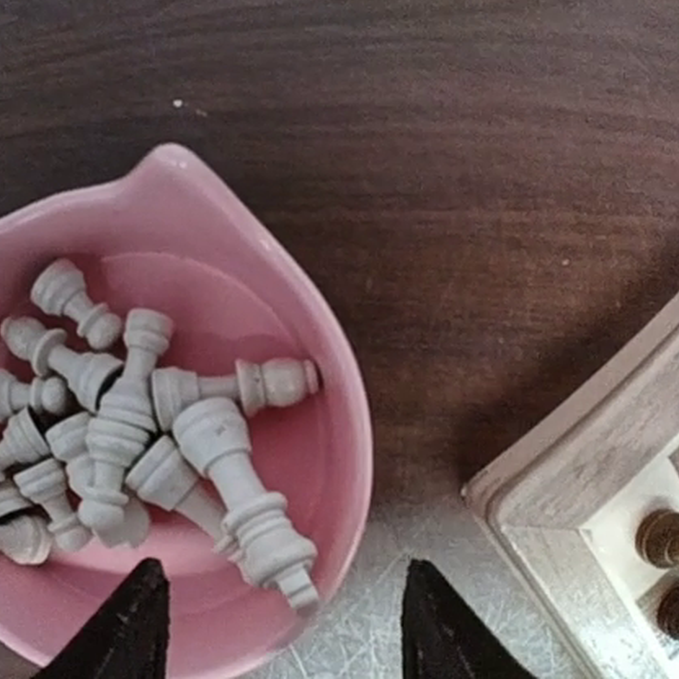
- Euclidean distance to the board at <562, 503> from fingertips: 7.9 cm
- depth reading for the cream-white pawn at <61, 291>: 14.5 cm
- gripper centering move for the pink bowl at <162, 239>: Left by 3.4 cm and up by 4.3 cm
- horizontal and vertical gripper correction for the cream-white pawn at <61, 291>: Left by 6.3 cm and up by 3.0 cm
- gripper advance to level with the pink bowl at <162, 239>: 7.5 cm
